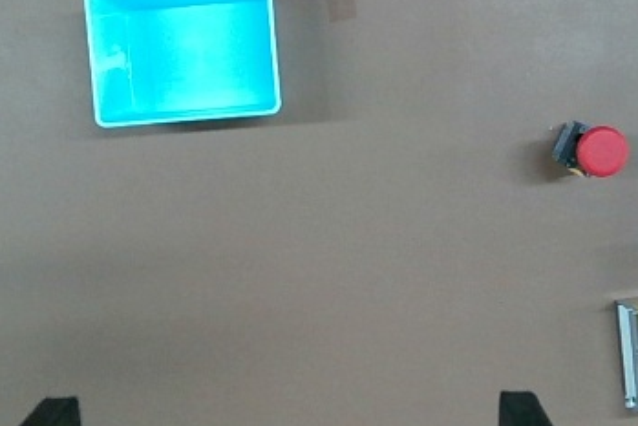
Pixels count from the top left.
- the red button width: 1.5 inches
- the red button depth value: 21.1 inches
